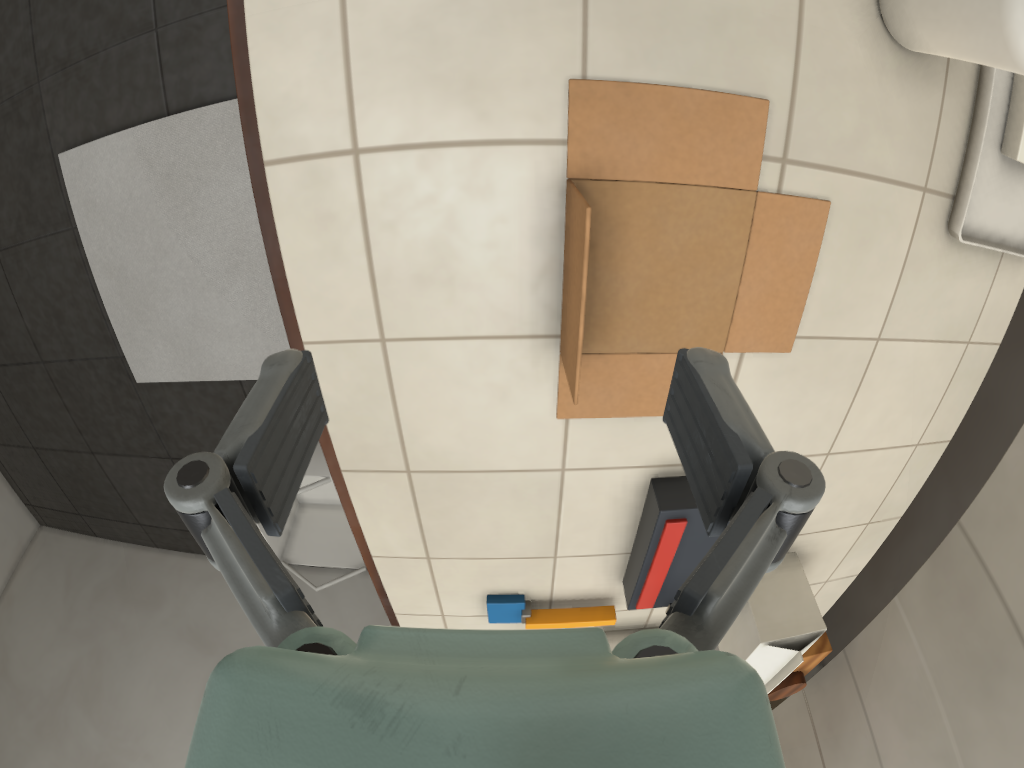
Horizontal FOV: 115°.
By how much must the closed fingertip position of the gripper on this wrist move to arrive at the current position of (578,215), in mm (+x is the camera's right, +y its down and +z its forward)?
(44, -100, 154)

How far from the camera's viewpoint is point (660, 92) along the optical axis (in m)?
0.281

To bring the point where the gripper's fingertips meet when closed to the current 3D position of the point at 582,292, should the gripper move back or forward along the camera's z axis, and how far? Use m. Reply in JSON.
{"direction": "forward", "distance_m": 0.162}

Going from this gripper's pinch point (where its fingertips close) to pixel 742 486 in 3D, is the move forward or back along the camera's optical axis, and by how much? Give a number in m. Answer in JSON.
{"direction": "back", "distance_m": 0.038}

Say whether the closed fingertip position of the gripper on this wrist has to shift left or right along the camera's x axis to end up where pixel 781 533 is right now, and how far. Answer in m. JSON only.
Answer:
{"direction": "right", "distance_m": 0.058}

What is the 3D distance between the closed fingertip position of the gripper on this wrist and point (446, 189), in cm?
23.2

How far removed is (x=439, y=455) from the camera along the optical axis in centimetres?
47.1

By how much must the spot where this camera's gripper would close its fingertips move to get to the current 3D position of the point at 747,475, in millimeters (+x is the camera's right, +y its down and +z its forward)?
(53, 19, -40)

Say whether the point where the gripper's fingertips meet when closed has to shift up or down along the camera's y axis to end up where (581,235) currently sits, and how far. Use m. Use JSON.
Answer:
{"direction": "up", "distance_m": 0.086}

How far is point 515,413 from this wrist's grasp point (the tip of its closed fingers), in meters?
0.306

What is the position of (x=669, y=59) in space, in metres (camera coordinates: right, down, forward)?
(0.101, -0.207, 0.270)

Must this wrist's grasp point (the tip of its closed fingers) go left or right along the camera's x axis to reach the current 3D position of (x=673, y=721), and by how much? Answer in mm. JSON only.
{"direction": "right", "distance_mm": 22}

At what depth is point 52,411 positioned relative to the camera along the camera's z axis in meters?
1.600

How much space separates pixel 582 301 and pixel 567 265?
0.051 meters

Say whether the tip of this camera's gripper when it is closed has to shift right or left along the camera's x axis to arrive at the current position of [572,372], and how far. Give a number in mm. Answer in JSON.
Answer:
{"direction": "right", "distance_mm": 46}

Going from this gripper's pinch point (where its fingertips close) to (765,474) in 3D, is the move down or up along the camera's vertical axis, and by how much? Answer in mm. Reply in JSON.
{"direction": "down", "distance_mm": 18}

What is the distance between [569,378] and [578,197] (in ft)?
0.428

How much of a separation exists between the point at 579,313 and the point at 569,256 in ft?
0.154

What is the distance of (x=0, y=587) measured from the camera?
5.637 feet

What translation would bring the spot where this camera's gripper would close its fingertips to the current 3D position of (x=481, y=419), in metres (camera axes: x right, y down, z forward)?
(-0.022, 0.031, 0.309)
